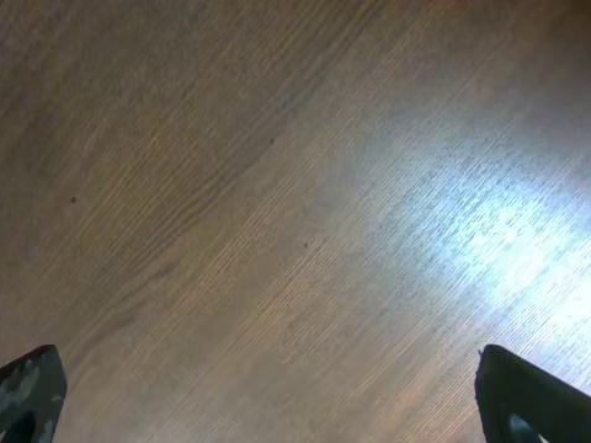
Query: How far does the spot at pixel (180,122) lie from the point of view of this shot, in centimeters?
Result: 26.6 cm
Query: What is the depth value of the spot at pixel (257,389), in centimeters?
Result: 32.1 cm
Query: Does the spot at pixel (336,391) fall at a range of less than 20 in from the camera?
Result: yep
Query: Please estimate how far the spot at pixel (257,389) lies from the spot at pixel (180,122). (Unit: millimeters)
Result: 216 mm
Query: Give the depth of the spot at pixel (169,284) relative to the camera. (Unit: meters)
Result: 0.291 m
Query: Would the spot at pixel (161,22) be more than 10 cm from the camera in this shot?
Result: yep
